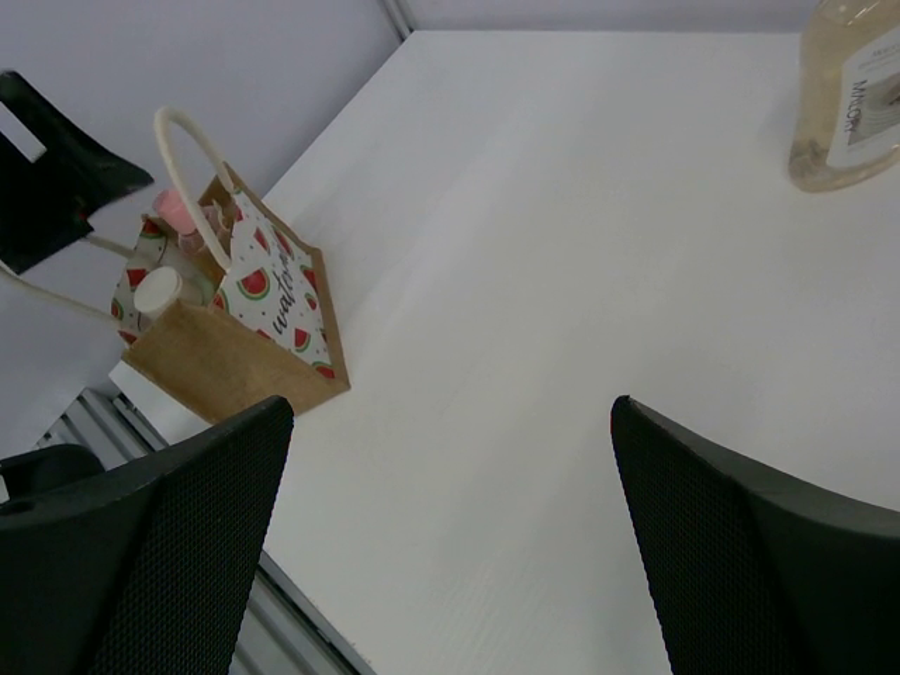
the amber bottle at pixel <851, 99> lateral side: Right.
the bag at pixel <239, 331> distance from fingertips: 14.0 inches.
